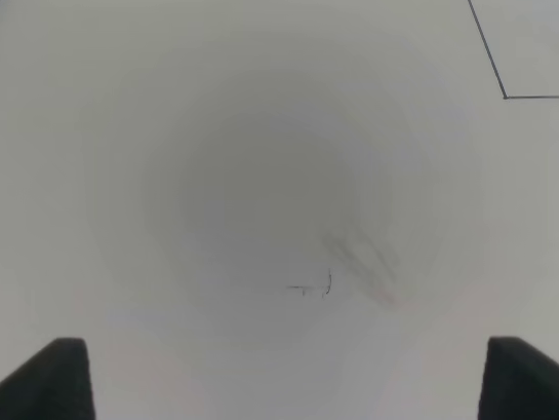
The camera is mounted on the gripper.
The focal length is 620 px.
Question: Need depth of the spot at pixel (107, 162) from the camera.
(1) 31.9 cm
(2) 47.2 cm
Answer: (2)

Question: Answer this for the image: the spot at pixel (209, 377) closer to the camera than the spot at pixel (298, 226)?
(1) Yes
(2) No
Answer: (1)

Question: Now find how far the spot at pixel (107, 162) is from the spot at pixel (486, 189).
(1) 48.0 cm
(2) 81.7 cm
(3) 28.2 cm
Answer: (3)

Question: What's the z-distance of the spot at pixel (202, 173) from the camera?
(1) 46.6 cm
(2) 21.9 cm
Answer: (1)

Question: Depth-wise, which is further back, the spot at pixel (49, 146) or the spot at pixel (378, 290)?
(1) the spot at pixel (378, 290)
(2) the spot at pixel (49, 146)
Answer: (2)

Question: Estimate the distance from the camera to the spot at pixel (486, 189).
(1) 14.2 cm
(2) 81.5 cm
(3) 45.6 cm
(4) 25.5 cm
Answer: (3)

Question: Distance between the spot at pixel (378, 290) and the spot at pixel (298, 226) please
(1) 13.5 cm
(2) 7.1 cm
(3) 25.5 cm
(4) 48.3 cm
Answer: (2)

